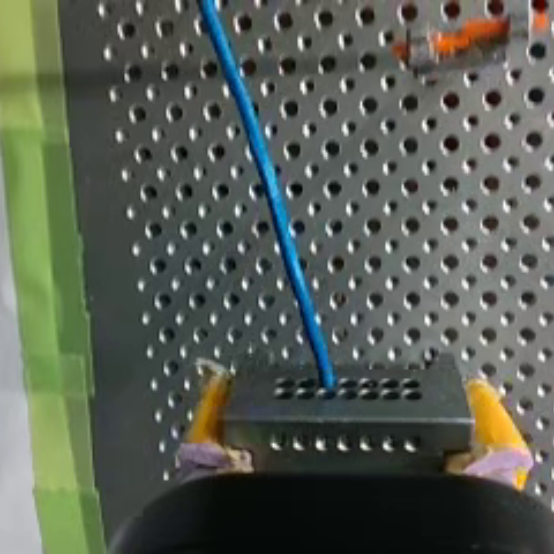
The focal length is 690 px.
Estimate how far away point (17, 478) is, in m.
0.442
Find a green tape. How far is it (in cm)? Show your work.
Pixel: (47, 333)
Edge pixels: (17, 279), (81, 273)
Size in the image = √((81 - 17)² + (279 - 273)²) = 64 px
True size ≈ 3.9 cm
Distance from the camera = focal length × true size / size in the image = 690 × 3.9 / 64 = 42.0 cm
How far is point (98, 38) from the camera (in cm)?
35.2
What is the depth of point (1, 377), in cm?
42.2
